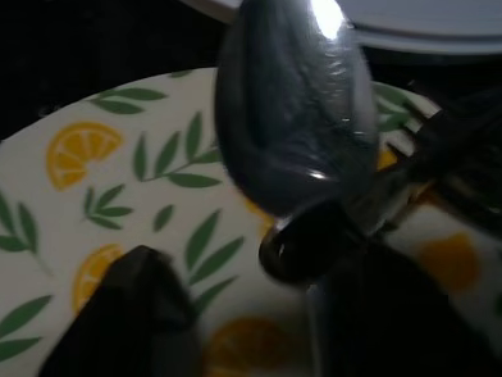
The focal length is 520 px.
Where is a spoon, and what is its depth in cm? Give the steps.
Pixel: (295, 108)
Edge pixels: (214, 106), (369, 77)
Size in the image = sqrt((369 - 214)**2 + (106 - 77)**2) = 158 px
Actual size ~ 3.4 cm
Distance = focal length * actual size / size in the image = 520 * 3.4 / 158 = 11.2 cm
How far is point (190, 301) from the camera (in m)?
0.106
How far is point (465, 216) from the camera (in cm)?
11.4
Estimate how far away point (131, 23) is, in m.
0.161
